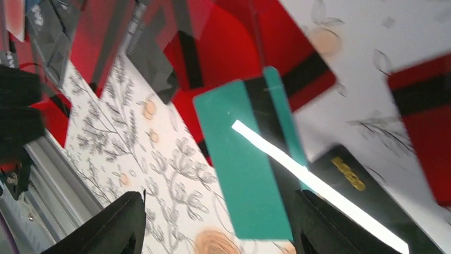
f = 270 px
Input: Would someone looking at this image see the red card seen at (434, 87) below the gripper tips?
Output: no
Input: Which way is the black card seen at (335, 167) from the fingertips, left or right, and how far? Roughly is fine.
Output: right by 50 mm
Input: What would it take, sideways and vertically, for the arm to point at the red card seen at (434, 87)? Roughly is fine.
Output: right by 75 mm and up by 39 mm
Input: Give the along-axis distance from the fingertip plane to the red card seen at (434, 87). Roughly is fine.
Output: 18 mm
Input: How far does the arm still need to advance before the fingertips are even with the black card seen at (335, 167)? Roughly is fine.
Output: 24 mm
